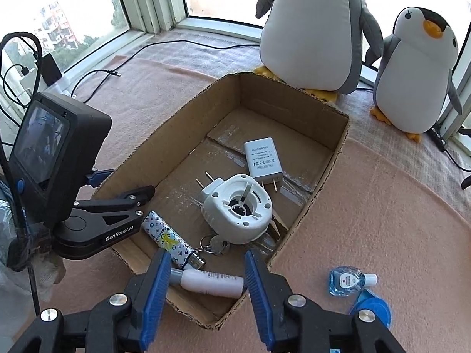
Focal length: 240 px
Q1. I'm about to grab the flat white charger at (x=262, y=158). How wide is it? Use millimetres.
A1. 35 mm

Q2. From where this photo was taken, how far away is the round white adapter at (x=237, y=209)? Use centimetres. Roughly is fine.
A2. 21 cm

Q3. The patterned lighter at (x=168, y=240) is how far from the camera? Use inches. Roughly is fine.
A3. 9 in

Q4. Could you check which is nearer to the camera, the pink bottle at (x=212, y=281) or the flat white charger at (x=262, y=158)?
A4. the pink bottle

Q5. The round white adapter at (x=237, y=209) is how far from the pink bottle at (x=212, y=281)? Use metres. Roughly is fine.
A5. 0.07 m

